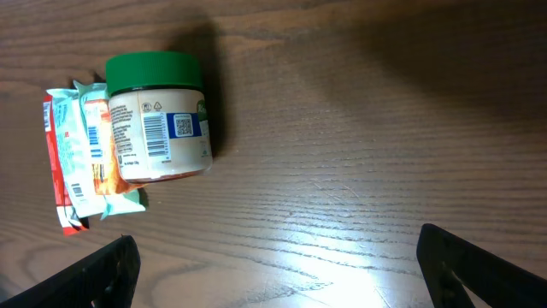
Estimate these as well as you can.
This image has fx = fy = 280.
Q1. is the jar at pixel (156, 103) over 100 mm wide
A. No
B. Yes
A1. A

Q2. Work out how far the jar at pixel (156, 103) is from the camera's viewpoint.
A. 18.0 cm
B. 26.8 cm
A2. A

